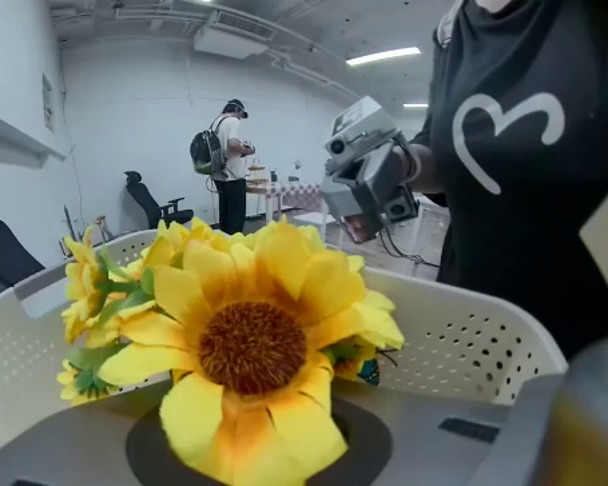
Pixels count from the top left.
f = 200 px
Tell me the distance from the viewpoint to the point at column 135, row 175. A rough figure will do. 188cm
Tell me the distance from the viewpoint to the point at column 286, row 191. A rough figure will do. 215cm
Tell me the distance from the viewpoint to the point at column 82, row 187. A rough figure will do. 149cm
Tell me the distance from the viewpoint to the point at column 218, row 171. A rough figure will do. 187cm
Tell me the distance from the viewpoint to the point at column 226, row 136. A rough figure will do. 177cm
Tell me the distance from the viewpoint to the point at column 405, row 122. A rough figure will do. 570cm
